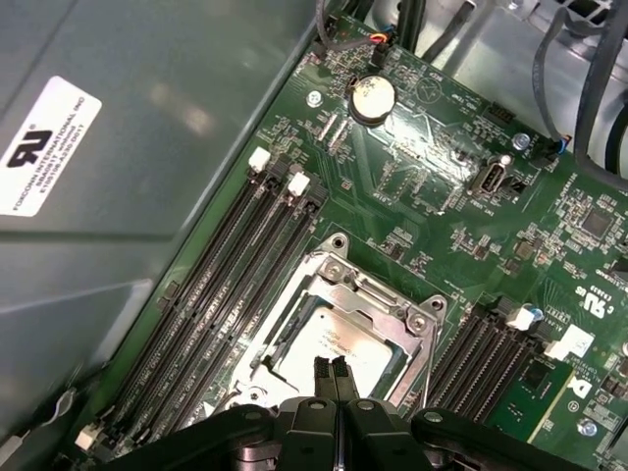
what depth is the surface at (348, 89) at Around 7.2 in.
nearer the camera? the surface at (130, 208) or the surface at (363, 332) The surface at (130, 208).
i need the depth for the surface at (438, 92) Around 7.4 in.
How far is the surface at (411, 232) from me, looking through this camera? Around 7.4 in.
the camera and the surface at (541, 389) more than 4 in apart? Yes.
How far away does the surface at (232, 68) sit from the point where this was shot? Around 5.3 in.
